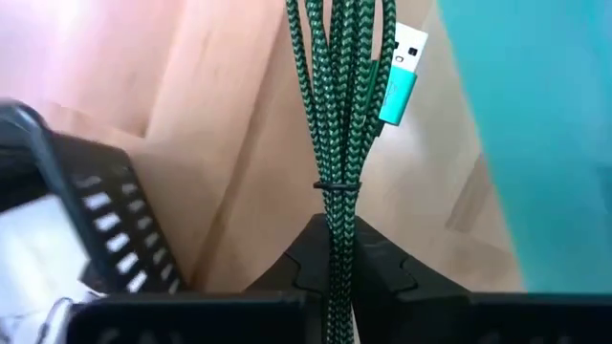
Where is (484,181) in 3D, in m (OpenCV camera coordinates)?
(0.072, 0.003, 0.126)

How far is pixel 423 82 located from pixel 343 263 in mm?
76

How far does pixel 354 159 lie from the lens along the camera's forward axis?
0.089m

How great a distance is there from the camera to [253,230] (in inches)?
5.11

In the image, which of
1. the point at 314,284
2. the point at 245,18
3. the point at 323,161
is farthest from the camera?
the point at 245,18

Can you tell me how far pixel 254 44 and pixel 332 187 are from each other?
65 millimetres

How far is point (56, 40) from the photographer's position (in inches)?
4.52

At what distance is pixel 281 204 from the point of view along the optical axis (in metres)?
0.128

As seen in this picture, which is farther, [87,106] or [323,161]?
[87,106]

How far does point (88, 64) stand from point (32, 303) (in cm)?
9.8

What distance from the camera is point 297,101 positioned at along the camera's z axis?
0.393ft

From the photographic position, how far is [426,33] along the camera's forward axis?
115 millimetres

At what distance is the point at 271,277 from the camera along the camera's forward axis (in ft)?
0.209

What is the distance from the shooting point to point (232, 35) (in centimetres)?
11.5

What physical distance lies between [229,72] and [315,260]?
0.082 metres

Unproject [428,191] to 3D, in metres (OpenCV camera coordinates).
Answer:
(0.049, 0.007, 0.127)

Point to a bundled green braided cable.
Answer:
(337, 106)
